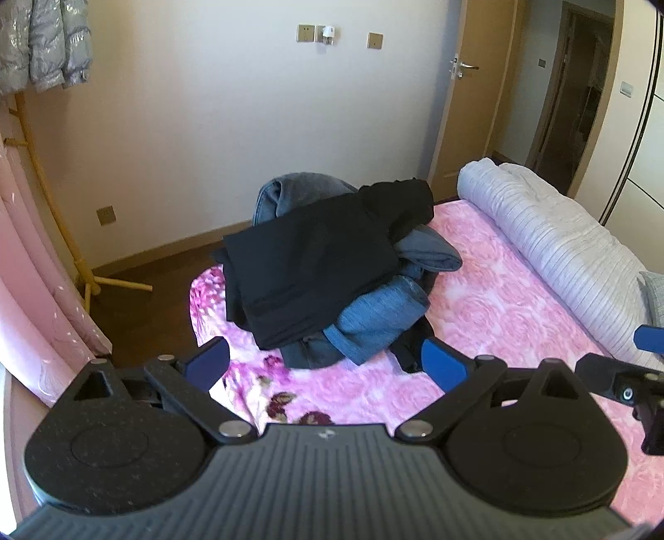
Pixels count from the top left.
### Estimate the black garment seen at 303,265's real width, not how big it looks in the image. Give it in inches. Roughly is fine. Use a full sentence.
Side to side, the width of the black garment seen at 303,265 is about 8 inches.

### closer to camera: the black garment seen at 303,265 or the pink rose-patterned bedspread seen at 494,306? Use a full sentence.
The black garment seen at 303,265 and the pink rose-patterned bedspread seen at 494,306 differ in depth, and the closer of them is the black garment.

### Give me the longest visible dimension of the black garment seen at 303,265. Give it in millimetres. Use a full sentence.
The length of the black garment seen at 303,265 is about 285 millimetres.

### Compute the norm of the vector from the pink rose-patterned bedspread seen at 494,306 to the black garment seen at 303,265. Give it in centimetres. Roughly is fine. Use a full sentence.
The direct distance between the pink rose-patterned bedspread seen at 494,306 and the black garment seen at 303,265 works out to 48 centimetres.

